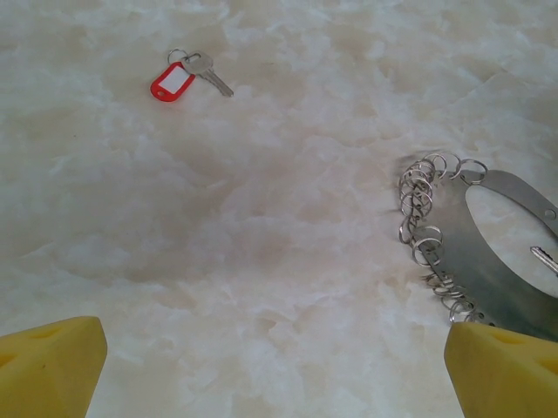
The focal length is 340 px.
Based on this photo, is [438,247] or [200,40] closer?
[438,247]

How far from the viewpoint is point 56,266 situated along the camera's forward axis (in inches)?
9.11

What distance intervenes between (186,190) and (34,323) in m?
0.131

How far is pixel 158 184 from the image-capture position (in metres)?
0.257

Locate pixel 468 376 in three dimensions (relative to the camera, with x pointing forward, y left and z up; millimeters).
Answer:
(85, -49, -41)

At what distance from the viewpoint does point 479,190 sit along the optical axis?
0.283 metres

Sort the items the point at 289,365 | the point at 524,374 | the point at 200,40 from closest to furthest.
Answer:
1. the point at 524,374
2. the point at 289,365
3. the point at 200,40

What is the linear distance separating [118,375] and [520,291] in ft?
0.963

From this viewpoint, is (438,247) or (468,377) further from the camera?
(438,247)

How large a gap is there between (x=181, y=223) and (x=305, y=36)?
0.205 m

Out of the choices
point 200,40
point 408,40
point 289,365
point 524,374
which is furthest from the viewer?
point 408,40

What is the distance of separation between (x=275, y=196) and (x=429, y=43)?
0.723 feet

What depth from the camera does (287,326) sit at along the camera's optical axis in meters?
0.235

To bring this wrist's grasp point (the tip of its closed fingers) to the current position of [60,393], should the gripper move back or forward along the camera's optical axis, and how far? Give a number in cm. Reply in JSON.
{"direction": "back", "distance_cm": 1.7}

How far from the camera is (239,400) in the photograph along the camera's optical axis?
0.218 metres

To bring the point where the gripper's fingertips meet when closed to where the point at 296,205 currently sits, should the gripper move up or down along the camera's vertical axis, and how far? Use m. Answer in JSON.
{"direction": "up", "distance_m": 0.039}

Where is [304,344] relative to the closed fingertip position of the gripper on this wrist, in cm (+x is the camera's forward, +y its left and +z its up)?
(13.9, -2.1, -5.6)

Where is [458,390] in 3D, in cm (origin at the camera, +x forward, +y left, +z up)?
(9.0, -4.9, -4.7)

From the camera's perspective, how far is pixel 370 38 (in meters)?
0.320

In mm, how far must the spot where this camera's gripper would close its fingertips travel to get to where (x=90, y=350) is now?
49

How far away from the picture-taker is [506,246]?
27.0 centimetres

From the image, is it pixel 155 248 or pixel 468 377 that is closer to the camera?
pixel 468 377

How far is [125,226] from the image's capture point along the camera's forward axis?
24.4 centimetres

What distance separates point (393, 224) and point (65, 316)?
241mm

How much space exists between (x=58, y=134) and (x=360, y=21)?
11.18 inches

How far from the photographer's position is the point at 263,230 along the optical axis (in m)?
0.254

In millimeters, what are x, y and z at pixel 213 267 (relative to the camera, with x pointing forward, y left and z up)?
(242, 42, -39)
